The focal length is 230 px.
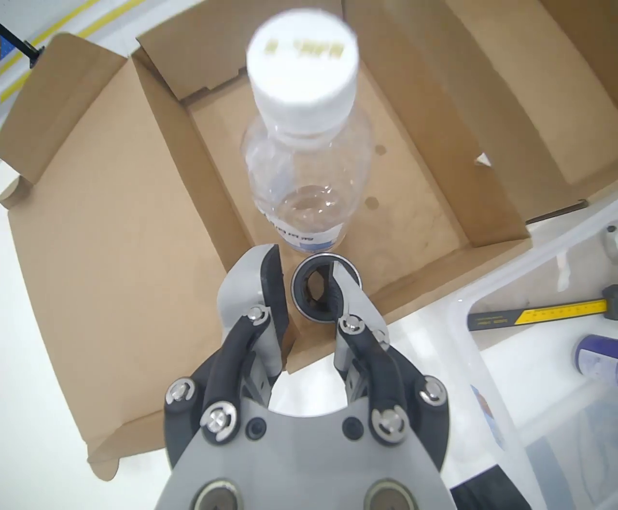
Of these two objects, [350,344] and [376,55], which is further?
[376,55]

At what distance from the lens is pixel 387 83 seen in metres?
0.227

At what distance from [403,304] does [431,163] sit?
154mm

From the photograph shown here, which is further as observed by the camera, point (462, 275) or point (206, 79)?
point (206, 79)

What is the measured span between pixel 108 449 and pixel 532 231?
17.40 inches

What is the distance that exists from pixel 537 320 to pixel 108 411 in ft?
1.437

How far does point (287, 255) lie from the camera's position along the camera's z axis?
237mm

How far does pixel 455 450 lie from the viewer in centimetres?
21.7

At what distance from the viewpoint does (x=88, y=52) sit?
0.593ft

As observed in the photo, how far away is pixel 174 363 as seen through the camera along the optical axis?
19.2cm

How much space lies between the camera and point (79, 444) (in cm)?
24.4

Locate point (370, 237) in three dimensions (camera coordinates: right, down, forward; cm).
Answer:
(6.7, -2.7, 23.4)

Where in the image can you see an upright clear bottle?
(306, 159)

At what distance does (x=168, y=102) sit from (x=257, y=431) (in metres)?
0.298

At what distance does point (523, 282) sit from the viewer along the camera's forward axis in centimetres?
22.0

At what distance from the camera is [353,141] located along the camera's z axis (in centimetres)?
9.4

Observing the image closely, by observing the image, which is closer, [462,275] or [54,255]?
[462,275]

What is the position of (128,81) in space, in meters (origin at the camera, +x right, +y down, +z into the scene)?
(-0.161, -0.169, 0.197)

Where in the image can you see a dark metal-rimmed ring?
(301,303)
